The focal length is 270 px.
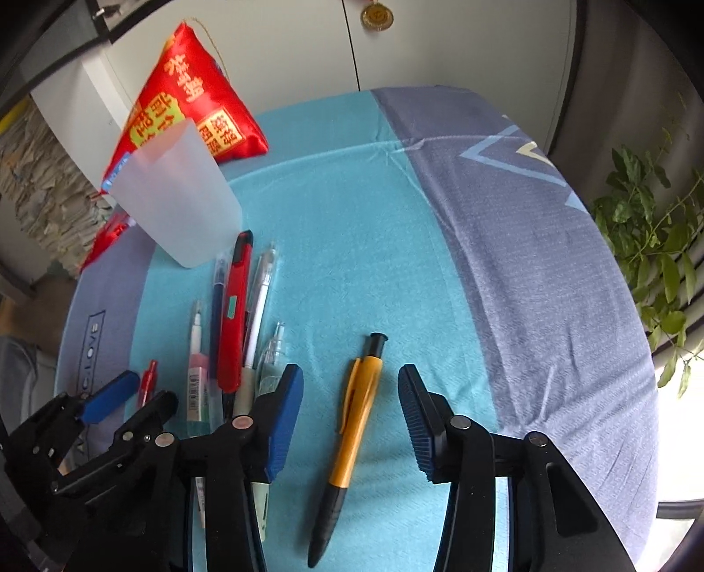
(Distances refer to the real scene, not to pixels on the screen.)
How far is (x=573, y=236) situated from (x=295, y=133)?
0.29 m

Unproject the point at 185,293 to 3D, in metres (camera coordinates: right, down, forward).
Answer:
(-0.126, -0.006, 0.180)

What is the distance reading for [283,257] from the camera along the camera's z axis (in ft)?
0.59

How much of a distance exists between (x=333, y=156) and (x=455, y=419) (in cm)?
22.7

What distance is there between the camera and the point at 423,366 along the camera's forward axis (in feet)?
0.43

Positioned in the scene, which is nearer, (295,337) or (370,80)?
(295,337)

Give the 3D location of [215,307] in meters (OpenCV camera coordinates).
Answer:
(-0.088, 0.004, 0.163)

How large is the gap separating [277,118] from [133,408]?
14.21 inches

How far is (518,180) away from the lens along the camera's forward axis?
0.594 ft

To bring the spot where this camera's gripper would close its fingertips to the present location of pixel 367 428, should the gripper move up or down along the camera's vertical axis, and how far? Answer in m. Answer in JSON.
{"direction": "down", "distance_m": 0.026}

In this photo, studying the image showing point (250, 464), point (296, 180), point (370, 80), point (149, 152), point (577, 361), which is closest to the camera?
point (250, 464)

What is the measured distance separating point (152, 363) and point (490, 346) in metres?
0.22

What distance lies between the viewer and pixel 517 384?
0.12 m

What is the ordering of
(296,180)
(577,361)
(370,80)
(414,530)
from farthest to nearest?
1. (370,80)
2. (296,180)
3. (577,361)
4. (414,530)

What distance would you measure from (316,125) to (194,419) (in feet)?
0.99

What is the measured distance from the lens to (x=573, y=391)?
0.351 feet

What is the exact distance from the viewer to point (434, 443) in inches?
2.85

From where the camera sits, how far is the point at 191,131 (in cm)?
12.3

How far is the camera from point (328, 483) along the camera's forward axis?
10.7cm

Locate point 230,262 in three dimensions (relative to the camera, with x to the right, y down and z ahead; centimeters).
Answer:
(-8.5, -2.7, 17.9)

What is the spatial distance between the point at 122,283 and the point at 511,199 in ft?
1.19

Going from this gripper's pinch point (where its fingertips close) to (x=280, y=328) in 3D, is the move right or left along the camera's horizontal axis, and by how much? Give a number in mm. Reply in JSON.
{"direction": "left", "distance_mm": 40}

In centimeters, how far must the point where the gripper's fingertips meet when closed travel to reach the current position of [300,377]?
2.6

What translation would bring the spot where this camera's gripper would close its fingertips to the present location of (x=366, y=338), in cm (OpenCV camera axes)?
(0.8, -1.6, 1.5)

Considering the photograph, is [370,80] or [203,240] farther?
[370,80]

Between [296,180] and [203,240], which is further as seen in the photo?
[296,180]

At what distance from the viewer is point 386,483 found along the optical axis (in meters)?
0.11
